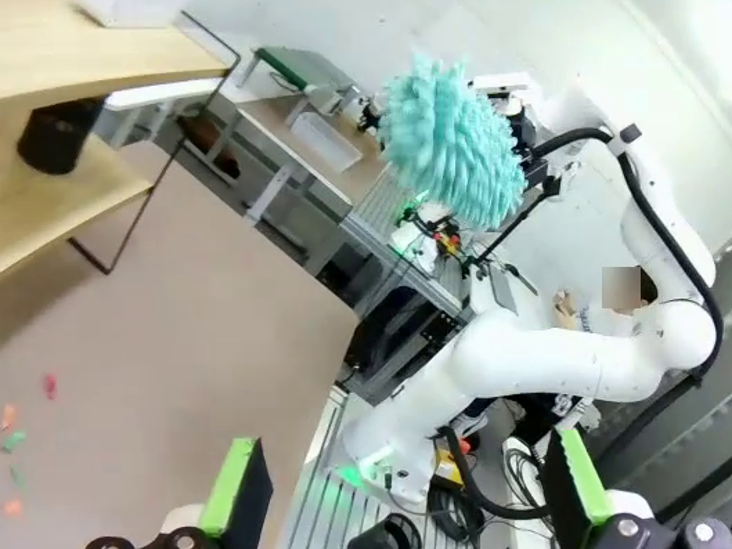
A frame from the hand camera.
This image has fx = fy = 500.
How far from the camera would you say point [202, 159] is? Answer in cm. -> Somewhere near 368 centimetres.
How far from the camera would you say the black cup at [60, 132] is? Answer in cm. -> Somewhere near 49 centimetres.
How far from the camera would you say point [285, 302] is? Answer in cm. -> Somewhere near 102 centimetres.
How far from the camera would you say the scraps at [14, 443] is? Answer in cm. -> Somewhere near 41 centimetres.
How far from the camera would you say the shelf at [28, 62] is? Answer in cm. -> Somewhere near 29 centimetres.
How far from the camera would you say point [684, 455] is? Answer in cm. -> Somewhere near 213 centimetres.
